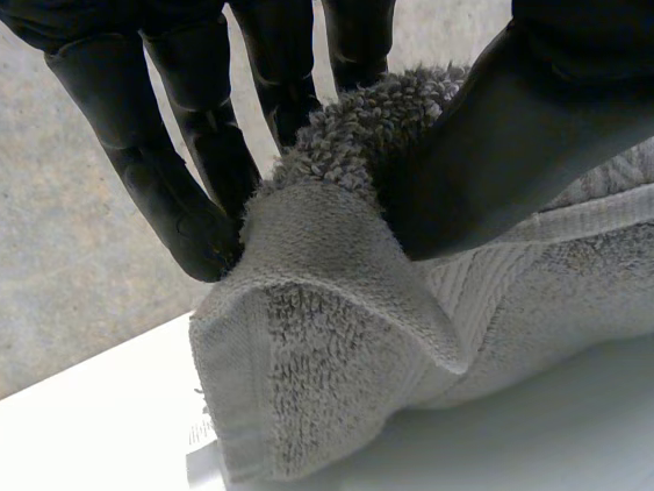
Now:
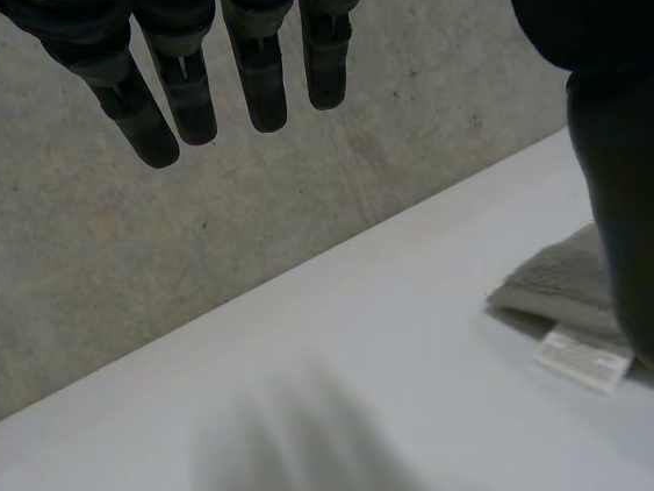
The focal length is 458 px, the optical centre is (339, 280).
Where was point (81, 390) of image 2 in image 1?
[59, 384]
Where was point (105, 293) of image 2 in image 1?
[84, 295]
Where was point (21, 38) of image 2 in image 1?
[23, 61]
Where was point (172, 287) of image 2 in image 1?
[148, 292]
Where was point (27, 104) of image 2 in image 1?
[23, 119]
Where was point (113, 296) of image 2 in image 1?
[92, 298]
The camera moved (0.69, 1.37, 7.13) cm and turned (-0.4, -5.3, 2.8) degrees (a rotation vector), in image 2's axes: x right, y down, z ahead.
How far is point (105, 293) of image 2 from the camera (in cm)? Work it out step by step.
Same point in image 1: (84, 295)
Lens distortion: small
With the camera's turn undone = (84, 295) rotated by (0.4, 5.3, -2.8) degrees = (138, 302)
Parallax in x = 138 - 105 = 33 px
Pixels from centre = 138 - 339 = -201 px
Depth = (focal length * move right - pixels from centre * move ahead) / parallax = (458 * 0.69 - (-201) * 7.13) / 33 = (316.02 - (-1433.13)) / 33 = 1749.15 / 33 = 53.0 cm
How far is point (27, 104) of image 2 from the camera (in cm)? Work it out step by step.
Same point in image 1: (23, 119)
Lens distortion: small
With the camera's turn undone = (23, 119) rotated by (0.4, 5.3, -2.8) degrees = (74, 138)
Parallax in x = 74 - 27 = 47 px
Pixels from centre = 74 - 339 = -265 px
Depth = (focal length * move right - pixels from centre * move ahead) / parallax = (458 * 0.69 - (-265) * 7.13) / 47 = (316.02 - (-1889.45)) / 47 = 2205.47 / 47 = 46.9 cm
